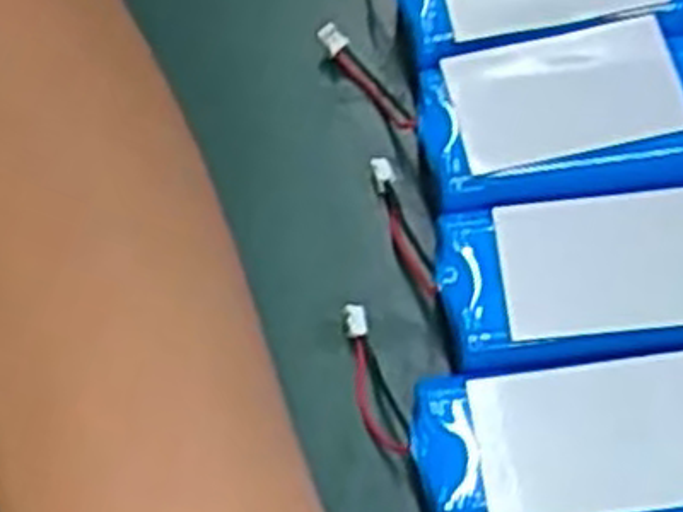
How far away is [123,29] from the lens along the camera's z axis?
0.813ft

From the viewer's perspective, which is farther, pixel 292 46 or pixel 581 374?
pixel 292 46

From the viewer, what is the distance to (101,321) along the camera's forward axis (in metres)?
0.204

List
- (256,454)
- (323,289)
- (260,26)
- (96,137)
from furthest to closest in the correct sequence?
(260,26)
(323,289)
(96,137)
(256,454)

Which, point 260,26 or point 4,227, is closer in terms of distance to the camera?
point 4,227

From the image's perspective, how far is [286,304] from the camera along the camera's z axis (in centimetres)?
28.3

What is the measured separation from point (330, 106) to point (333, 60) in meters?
0.012

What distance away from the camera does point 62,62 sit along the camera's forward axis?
23.3 centimetres

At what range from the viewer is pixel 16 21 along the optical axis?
0.232 meters

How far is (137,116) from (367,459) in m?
0.091

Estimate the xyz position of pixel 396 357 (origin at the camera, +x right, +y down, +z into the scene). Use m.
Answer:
(0.012, 0.023, 0.273)

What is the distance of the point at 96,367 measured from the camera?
19.8 centimetres

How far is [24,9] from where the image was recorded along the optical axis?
23.3cm

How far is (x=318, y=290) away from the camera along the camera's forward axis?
28.2cm

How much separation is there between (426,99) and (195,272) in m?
0.082

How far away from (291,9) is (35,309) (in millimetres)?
135

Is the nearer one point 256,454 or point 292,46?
point 256,454

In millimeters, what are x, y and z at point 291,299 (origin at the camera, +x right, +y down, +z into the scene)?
(-12, 10, 283)

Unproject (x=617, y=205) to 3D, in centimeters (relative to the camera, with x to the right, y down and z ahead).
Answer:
(6.0, -1.1, 26.3)

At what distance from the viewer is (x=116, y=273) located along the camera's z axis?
210mm

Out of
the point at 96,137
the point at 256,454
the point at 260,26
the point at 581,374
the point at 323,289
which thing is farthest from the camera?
the point at 260,26

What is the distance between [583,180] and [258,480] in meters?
0.108

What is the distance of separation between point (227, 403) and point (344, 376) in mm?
70
